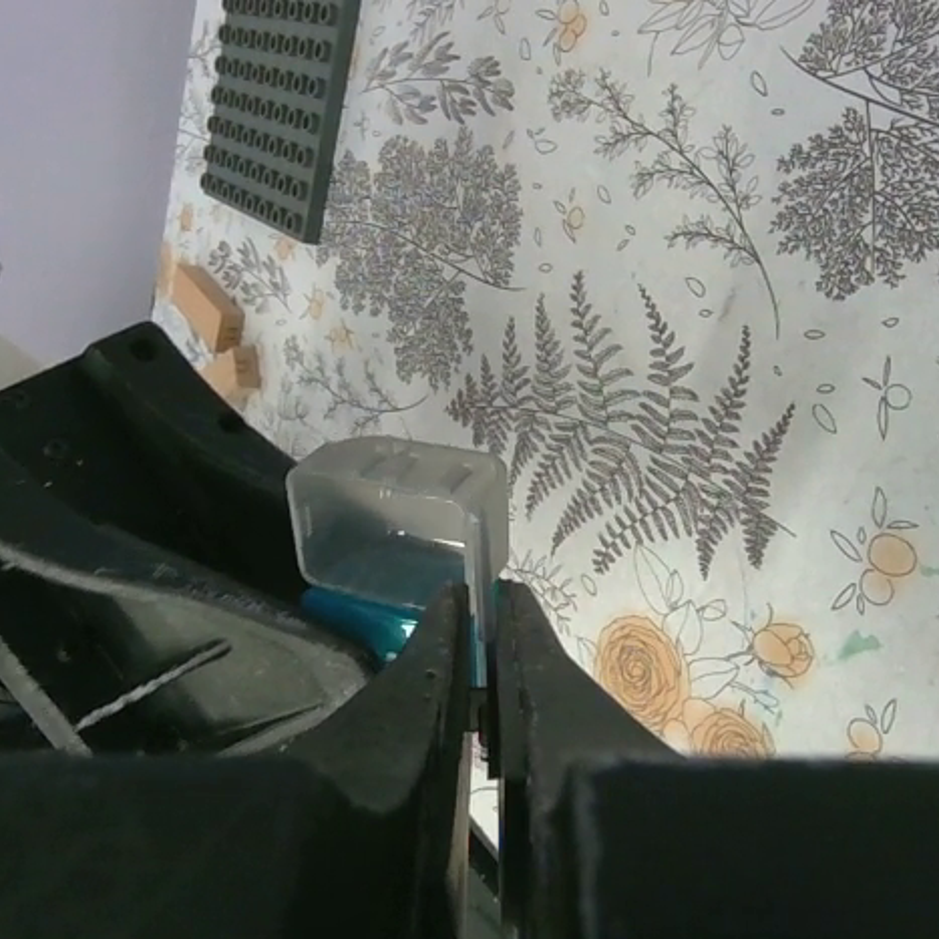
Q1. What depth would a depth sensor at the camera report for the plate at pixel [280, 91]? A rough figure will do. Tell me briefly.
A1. Looks like 44 cm.

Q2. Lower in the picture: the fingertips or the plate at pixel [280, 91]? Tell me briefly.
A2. In the picture, the fingertips appear lower than the plate at pixel [280, 91].

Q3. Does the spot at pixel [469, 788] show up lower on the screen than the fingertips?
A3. Yes.

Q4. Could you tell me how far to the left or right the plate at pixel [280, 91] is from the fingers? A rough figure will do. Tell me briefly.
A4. Maybe 11 cm to the left.

